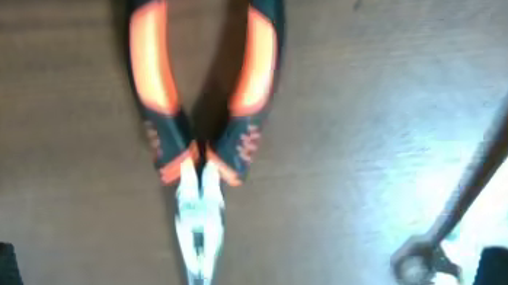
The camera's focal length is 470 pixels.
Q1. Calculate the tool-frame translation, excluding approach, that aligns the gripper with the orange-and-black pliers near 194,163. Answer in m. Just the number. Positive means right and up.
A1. -0.020, -0.026

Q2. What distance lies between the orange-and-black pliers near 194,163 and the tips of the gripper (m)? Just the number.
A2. 0.087

